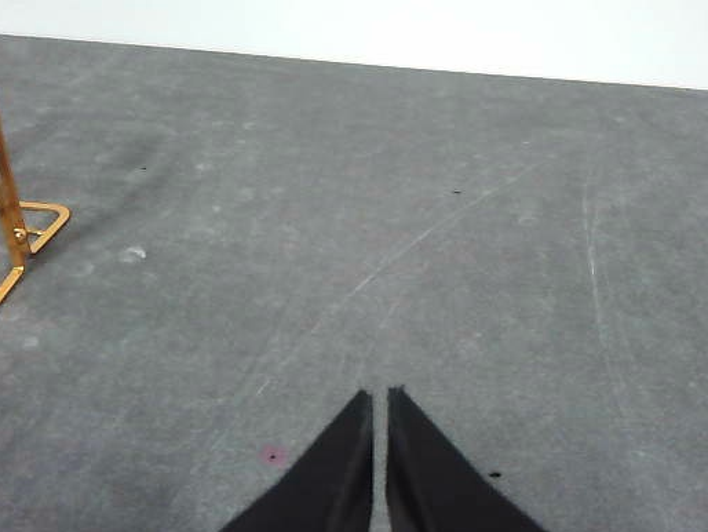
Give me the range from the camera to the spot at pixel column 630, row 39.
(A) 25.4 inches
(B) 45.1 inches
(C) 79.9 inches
(A) 25.4 inches
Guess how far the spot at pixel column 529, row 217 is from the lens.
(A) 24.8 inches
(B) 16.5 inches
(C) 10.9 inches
(B) 16.5 inches
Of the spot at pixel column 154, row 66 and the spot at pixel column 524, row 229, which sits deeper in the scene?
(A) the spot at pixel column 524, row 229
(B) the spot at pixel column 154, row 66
(B) the spot at pixel column 154, row 66
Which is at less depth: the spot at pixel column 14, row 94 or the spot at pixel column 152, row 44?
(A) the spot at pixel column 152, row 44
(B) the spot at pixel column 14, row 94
(B) the spot at pixel column 14, row 94
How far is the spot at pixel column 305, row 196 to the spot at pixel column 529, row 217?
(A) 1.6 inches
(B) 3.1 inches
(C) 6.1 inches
(C) 6.1 inches
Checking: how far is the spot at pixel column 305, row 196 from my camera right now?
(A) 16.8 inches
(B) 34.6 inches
(A) 16.8 inches
